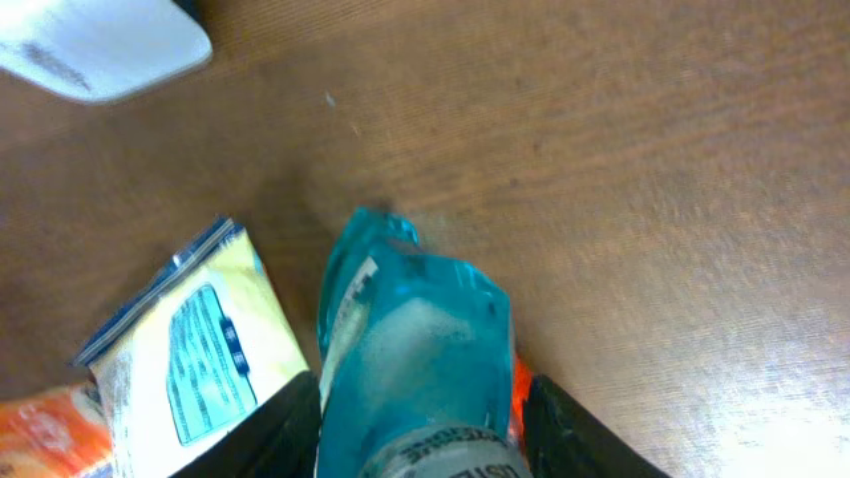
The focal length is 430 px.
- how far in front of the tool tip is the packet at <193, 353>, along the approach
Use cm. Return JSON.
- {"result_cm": 7.0}
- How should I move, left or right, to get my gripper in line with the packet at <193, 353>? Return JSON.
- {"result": "left"}
